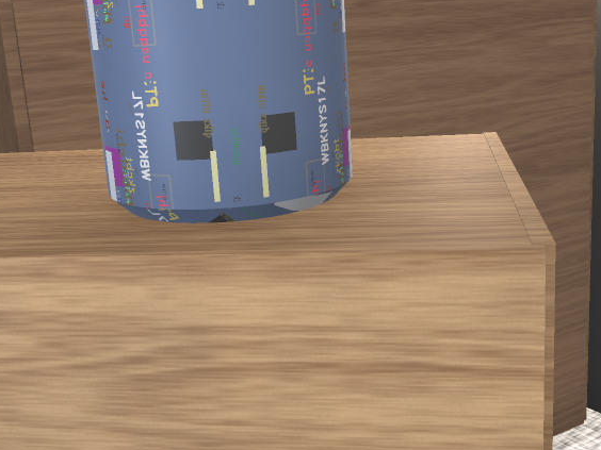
Camera distance of point column 581, row 356 in inches?

30.3 in

Please tell me the depth of point column 559, row 393 as seen from the camera. Use inches.

30.0 in

How far back from the lens is point column 558, row 344 in inches?

29.5 in

quick check: point column 557, row 434 or point column 323, row 127 closer to cam?

Point column 323, row 127

Point column 569, row 285 is how far from the camera in inches?

29.2 in

